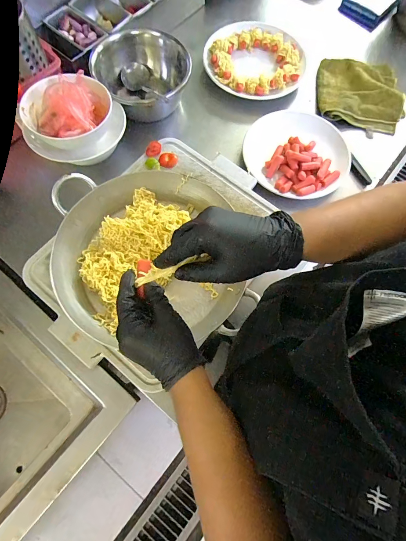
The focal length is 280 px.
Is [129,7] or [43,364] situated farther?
[129,7]

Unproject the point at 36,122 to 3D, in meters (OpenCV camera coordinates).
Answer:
(-0.321, -0.285, 0.544)

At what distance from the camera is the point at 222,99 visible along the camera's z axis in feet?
2.294

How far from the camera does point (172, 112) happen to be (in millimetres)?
689

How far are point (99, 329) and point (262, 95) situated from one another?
25.36 inches

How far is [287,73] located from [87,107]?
487 mm

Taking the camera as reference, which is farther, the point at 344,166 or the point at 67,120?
the point at 344,166

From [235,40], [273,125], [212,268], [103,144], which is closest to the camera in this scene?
[212,268]

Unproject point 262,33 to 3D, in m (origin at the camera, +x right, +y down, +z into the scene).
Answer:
(0.156, -0.626, 0.745)

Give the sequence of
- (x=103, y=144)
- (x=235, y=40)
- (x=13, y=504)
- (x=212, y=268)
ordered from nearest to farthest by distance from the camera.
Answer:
(x=212, y=268)
(x=13, y=504)
(x=103, y=144)
(x=235, y=40)

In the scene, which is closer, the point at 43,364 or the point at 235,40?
the point at 43,364

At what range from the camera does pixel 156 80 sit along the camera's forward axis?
2.397ft

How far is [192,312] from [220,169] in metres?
0.315

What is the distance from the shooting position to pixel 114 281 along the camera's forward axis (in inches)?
18.83

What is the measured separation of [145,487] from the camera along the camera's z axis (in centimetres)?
120.1

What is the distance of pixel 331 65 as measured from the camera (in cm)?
72.0

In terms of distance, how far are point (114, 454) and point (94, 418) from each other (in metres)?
0.942

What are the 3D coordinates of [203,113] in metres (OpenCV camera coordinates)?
(0.002, -0.390, 0.700)

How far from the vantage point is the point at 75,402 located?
0.498 m

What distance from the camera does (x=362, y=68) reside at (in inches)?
27.64

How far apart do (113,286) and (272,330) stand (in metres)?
0.281

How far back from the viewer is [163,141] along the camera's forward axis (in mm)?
627

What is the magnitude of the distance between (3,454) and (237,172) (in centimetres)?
92.1
